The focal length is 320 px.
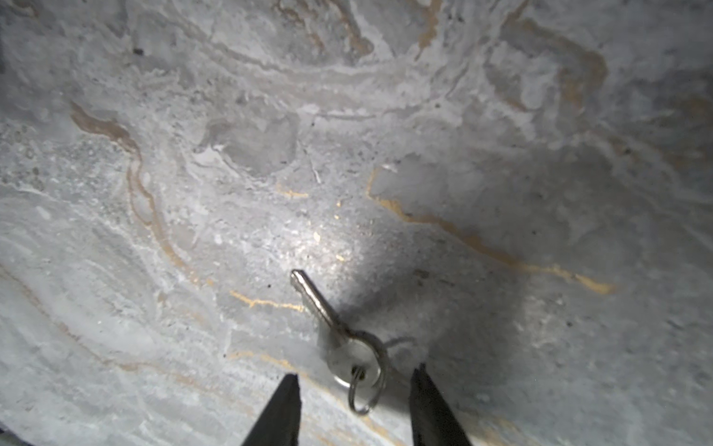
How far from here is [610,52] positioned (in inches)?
2.76

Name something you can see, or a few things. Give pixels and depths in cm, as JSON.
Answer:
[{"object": "small silver key", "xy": [335, 338], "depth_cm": 10.7}]

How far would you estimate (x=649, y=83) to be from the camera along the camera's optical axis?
0.070 m

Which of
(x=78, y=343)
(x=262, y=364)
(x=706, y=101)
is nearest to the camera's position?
(x=706, y=101)

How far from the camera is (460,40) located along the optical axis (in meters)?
0.077

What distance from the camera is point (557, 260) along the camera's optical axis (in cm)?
8.4

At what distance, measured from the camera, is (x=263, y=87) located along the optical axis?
9.2 centimetres

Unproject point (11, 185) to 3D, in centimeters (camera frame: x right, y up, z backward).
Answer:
(-14.2, 1.5, -12.9)

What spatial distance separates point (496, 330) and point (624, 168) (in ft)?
0.166

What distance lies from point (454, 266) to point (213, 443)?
0.124 meters

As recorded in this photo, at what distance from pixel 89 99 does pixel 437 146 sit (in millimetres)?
119

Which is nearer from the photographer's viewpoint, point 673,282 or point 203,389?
point 673,282

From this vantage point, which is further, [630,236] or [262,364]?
[262,364]

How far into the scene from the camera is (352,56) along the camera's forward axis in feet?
0.276

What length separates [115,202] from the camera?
0.384ft

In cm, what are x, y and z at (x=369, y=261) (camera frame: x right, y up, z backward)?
(0.4, -1.1, -9.8)

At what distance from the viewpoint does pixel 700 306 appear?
0.078 m
